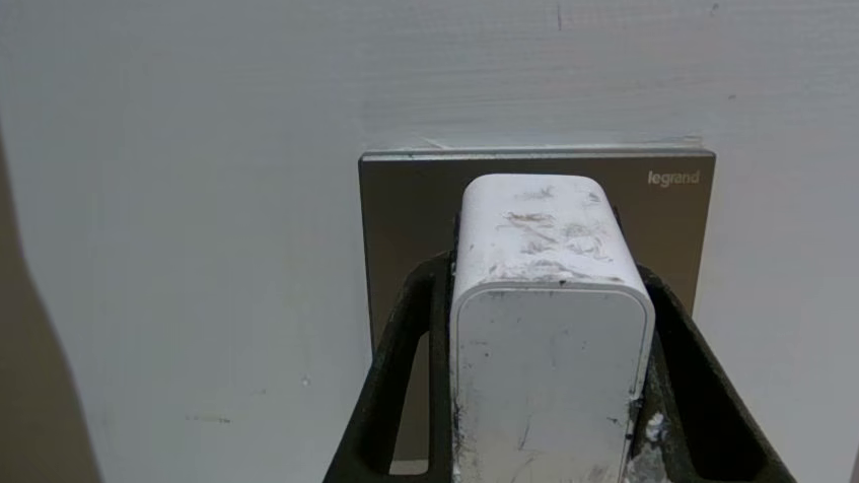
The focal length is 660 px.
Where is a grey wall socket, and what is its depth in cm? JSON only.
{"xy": [402, 227], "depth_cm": 17.0}
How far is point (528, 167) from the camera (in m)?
0.17
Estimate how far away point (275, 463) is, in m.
0.21
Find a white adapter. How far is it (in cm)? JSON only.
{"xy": [549, 391], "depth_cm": 10.2}
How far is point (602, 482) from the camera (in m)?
0.11
